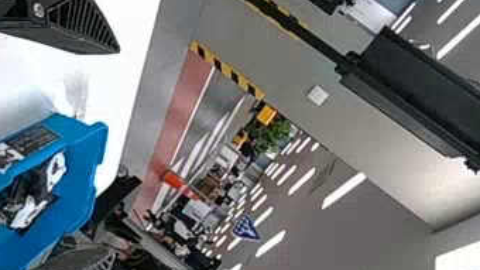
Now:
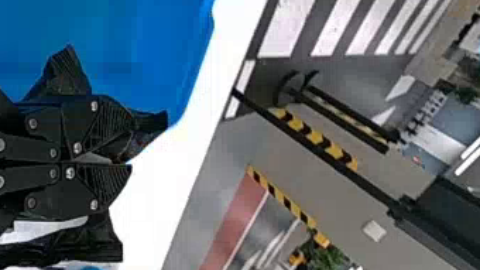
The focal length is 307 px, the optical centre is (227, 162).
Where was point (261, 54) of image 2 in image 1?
out of view
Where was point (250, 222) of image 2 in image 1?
[195, 107]
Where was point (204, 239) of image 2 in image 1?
[152, 124]
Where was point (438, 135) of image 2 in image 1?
[373, 4]
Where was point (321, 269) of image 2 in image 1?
[263, 145]
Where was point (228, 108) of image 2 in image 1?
out of view
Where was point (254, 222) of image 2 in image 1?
[199, 107]
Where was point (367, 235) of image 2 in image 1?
[311, 100]
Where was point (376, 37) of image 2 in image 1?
out of view
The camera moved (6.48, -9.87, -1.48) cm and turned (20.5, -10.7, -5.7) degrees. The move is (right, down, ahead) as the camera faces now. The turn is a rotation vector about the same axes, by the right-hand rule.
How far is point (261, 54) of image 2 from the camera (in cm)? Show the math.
Match in image 1: out of view, so can't triangulate
Depth by eye: about 193.0 cm
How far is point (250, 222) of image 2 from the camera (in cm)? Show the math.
Match in image 1: (195, 107)
Lens distortion: small
Corrected for the turn = (195, 107) rotated by (-20.5, 10.7, 5.7) degrees = (253, 218)
Parallax in y = 218 - 222 = -4 px, too small to triangulate
Depth by eye: about 428.6 cm
